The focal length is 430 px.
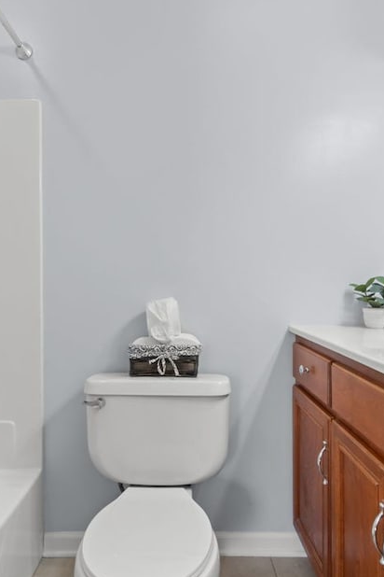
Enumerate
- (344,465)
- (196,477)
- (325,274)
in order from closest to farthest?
(344,465), (196,477), (325,274)

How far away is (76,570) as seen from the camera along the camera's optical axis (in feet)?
3.24

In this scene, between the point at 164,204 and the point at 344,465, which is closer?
the point at 344,465

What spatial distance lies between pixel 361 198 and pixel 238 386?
87cm

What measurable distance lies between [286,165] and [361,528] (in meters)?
1.25

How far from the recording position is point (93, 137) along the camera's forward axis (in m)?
1.71

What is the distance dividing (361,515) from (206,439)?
0.55m

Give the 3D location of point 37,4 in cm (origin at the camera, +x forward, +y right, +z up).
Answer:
(173, -58, 108)

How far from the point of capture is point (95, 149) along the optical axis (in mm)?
1709

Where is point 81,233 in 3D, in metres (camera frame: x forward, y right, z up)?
(1.70, -0.42, 0.21)

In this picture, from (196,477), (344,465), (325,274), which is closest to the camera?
(344,465)

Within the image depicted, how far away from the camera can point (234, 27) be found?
1.70 m

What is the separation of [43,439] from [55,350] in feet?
1.13

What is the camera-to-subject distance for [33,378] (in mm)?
1674

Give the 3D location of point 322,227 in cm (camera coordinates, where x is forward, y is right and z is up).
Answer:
(168, 51, 24)

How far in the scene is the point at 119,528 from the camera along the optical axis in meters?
1.10

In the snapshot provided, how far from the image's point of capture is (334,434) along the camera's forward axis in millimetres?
1181

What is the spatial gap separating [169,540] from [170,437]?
39 cm

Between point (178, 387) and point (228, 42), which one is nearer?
point (178, 387)

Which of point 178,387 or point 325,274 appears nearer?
point 178,387

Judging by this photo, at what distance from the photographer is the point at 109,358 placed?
5.55ft

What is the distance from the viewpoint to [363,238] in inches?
66.0

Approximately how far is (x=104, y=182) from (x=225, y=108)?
0.54 metres
